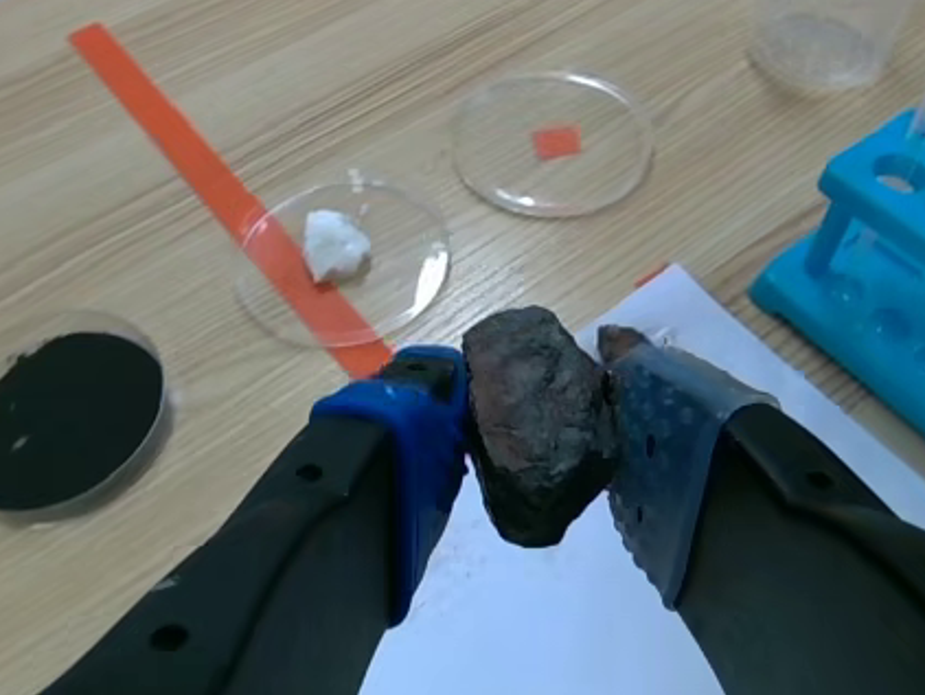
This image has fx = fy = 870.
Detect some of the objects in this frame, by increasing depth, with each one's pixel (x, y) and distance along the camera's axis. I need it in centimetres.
1. orange tape strip: [329, 316]; 35.2 cm
2. white cotton ball: [336, 248]; 35.7 cm
3. clear petri dish: [410, 264]; 36.5 cm
4. small red square: [555, 143]; 40.1 cm
5. clear petri dish: [551, 143]; 40.2 cm

